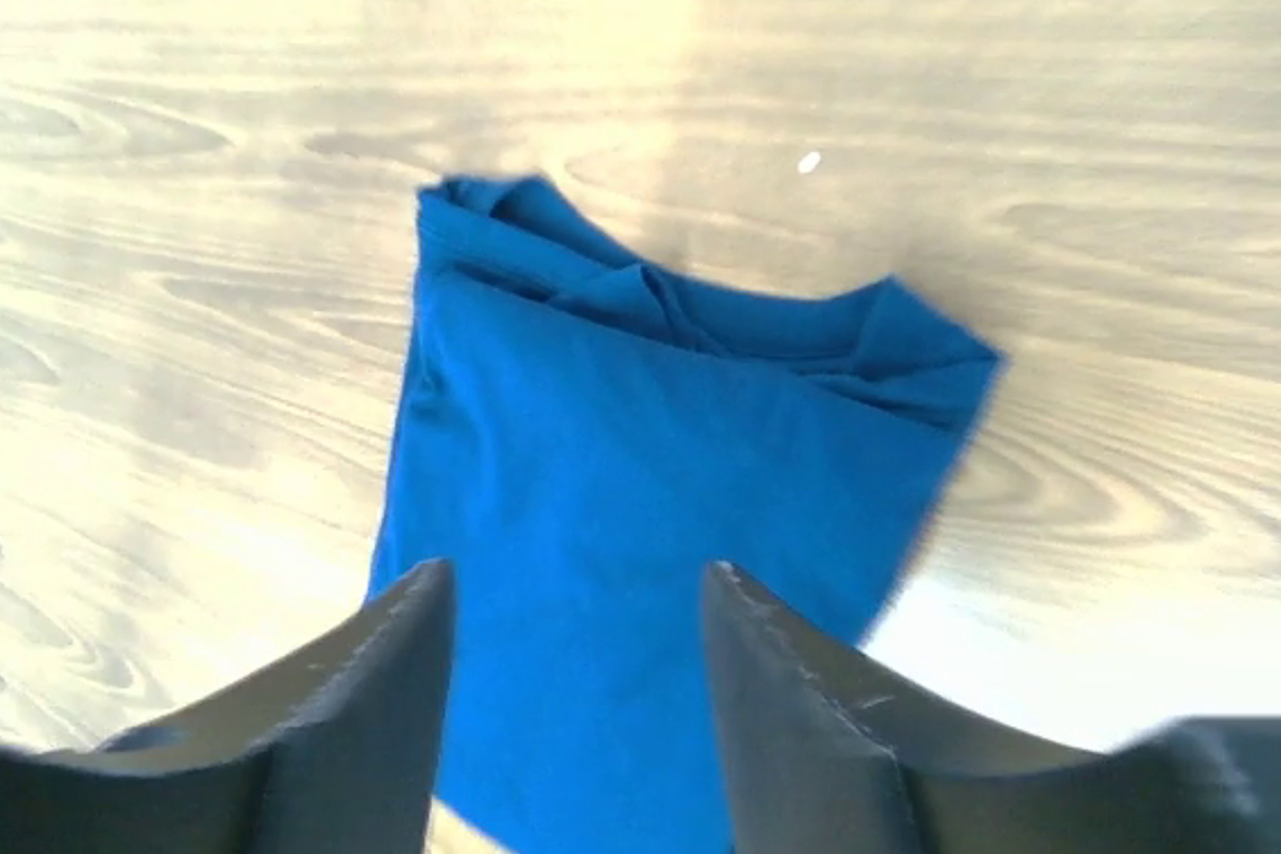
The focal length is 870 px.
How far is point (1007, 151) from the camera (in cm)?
26.3
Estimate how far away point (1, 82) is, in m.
0.514
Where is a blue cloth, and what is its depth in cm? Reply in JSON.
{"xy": [616, 421], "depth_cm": 28.6}
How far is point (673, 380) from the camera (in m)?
0.276
